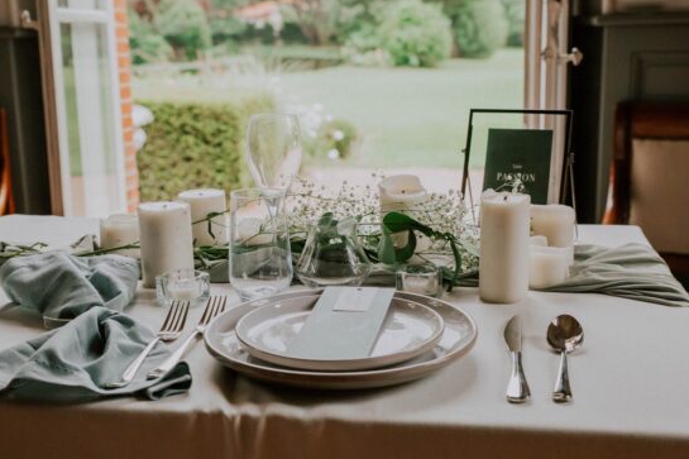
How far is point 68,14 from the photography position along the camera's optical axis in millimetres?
3427

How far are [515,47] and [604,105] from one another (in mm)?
8221

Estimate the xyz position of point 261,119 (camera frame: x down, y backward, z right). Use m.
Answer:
(-0.20, -1.51, -0.15)

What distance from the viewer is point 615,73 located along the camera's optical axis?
2988mm

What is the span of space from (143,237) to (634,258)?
811 millimetres

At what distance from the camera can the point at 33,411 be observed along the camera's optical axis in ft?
2.98

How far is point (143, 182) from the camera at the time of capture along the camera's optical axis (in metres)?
5.74

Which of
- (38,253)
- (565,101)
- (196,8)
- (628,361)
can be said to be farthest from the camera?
(196,8)

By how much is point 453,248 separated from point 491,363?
0.32 metres

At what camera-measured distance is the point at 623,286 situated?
130 centimetres

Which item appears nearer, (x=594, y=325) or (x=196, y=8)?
(x=594, y=325)

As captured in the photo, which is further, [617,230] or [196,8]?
[196,8]

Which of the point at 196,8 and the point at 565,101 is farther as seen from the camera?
the point at 196,8

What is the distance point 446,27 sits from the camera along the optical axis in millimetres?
10806

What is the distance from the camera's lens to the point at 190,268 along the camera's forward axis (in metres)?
1.37

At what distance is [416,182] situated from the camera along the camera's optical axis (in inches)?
56.8

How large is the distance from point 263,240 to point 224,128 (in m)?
4.62

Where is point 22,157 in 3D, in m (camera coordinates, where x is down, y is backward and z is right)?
(-0.30, -3.49, -1.33)

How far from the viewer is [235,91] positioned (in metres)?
6.06

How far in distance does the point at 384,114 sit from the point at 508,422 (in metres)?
9.18

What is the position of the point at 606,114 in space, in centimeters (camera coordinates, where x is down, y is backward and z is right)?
(-41, -302, 93)

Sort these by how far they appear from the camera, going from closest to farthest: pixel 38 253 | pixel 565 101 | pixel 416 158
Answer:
pixel 38 253
pixel 565 101
pixel 416 158

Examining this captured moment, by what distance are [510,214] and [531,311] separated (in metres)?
0.14
